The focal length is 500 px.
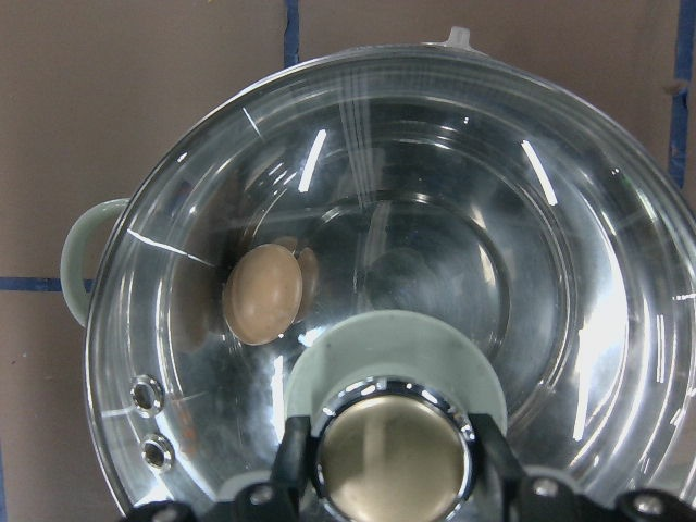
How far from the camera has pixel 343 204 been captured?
0.941 feet

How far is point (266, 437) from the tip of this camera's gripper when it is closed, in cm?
11.9

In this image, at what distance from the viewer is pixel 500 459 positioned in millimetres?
127

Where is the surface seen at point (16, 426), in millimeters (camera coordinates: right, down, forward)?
(-261, 131, 385)

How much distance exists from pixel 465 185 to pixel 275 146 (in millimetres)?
103

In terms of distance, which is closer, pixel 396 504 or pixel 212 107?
pixel 396 504

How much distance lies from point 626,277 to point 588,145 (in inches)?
2.43

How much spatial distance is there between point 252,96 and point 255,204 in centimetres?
6.8

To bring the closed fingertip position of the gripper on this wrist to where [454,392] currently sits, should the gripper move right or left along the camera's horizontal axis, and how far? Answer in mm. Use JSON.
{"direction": "right", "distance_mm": 20}

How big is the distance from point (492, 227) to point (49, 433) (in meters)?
0.36

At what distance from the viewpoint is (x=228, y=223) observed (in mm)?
252

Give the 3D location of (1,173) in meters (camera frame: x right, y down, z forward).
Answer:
(-0.256, -0.061, 0.362)

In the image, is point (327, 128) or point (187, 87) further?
point (187, 87)

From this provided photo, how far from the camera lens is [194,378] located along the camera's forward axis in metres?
0.24

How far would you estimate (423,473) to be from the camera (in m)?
0.13

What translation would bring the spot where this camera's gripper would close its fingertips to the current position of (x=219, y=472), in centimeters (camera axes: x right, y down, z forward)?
(-7.3, 3.9, 7.2)

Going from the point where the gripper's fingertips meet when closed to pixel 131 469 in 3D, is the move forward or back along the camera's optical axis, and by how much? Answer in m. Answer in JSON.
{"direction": "forward", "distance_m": 0.049}

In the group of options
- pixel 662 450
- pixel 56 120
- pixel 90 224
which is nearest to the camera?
pixel 662 450

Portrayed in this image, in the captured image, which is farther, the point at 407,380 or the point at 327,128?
the point at 327,128

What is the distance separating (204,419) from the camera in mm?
237

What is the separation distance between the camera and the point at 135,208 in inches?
8.13

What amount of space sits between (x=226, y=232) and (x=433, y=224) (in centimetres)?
11.6

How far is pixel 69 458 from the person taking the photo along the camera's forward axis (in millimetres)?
383

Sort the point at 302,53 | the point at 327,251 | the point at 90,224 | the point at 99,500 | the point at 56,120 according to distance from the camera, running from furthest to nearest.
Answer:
the point at 99,500, the point at 56,120, the point at 302,53, the point at 327,251, the point at 90,224

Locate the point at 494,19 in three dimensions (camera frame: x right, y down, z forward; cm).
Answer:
(8.6, -14.7, 30.9)

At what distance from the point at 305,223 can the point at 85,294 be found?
117 mm

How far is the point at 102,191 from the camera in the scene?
0.35m
